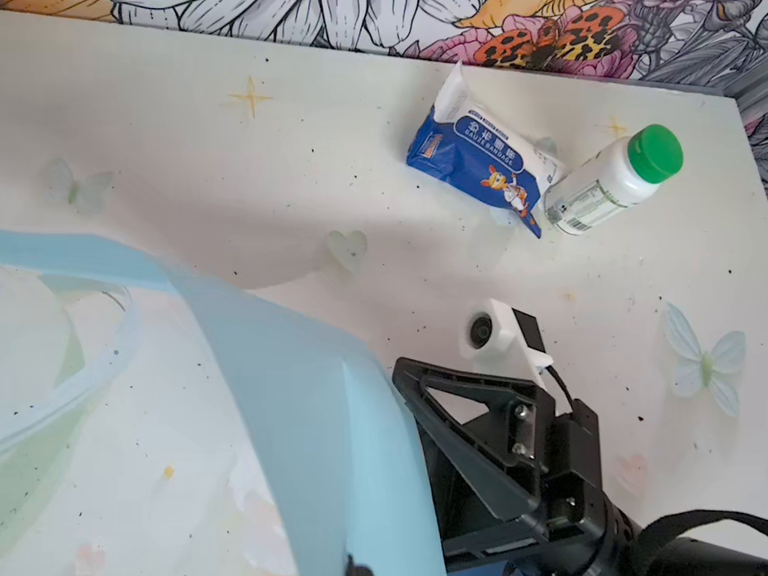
The white bottle — how wide is it in reality (millimeters)? No need to be exact. Format: JSON Answer: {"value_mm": 46}
what depth is the white bottle at
In millimeters, please. No need to be exact. Format: JSON Answer: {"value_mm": 405}
What's the depth to the small packet (millimeters)? No need to be exact. Format: JSON Answer: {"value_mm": 430}
